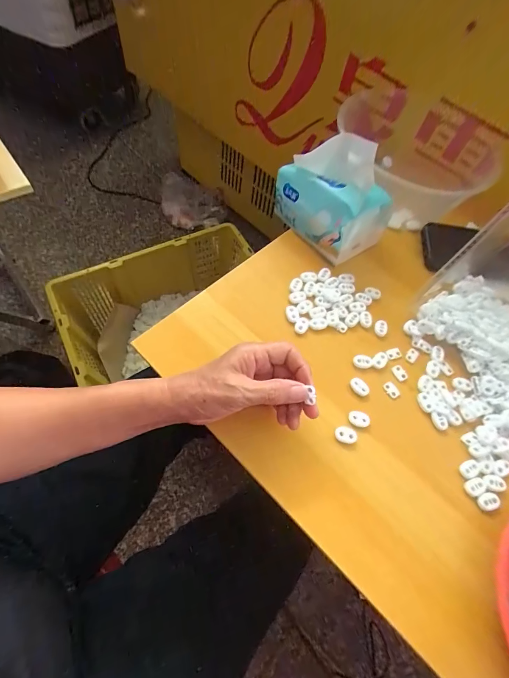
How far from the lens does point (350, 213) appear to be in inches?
15.40

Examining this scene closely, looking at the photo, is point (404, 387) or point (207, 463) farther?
point (207, 463)

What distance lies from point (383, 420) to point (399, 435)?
0.022 metres

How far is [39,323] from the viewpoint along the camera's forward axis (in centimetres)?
86.4

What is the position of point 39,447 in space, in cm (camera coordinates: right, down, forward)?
(-19.0, 9.6, 28.4)

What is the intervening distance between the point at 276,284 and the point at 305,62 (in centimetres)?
52.9

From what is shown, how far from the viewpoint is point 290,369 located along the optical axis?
0.303 metres

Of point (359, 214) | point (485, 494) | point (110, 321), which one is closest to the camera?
point (485, 494)

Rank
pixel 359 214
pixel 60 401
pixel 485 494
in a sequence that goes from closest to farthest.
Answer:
pixel 60 401
pixel 485 494
pixel 359 214

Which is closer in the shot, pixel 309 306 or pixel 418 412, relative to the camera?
pixel 418 412

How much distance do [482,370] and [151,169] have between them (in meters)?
1.204

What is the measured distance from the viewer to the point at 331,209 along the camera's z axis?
15.95 inches

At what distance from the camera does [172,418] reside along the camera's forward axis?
0.304 meters

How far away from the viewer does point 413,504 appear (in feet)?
1.038

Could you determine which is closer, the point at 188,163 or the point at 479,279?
the point at 479,279

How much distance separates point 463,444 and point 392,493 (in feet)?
0.338

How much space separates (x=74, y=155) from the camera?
1044 mm

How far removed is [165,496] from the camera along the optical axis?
764mm

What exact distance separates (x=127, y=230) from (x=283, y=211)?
84.6 centimetres

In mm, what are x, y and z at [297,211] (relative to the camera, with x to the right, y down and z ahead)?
(60, -176, 445)

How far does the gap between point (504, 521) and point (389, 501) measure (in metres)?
0.116

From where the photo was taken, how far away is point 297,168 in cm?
42.4

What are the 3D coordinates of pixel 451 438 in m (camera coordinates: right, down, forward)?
(0.216, 0.109, 0.352)
